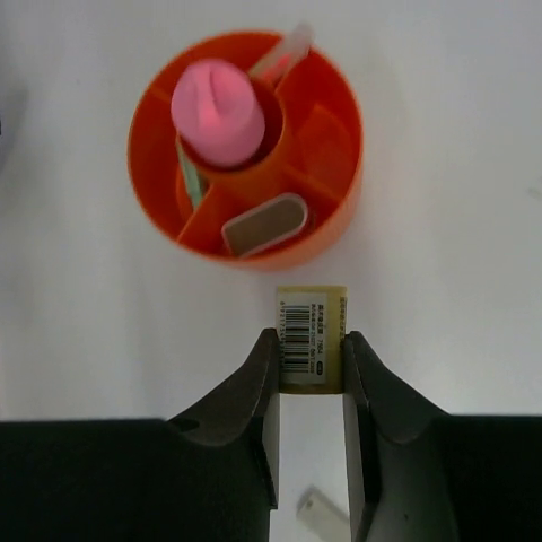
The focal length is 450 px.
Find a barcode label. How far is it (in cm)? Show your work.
Position in the image: (303, 311)
Edges: (302, 293), (302, 384)
Span in the image = 384 - 293 = 91 px
Actual span ≈ 2.8 cm
Depth = focal length · actual span / span in the image = 450 · 2.8 / 91 = 13.8 cm
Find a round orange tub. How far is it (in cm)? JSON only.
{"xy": [312, 140], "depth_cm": 34.0}
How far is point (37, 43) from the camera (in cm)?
39.9
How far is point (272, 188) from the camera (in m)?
0.274
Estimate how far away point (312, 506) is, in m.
0.329
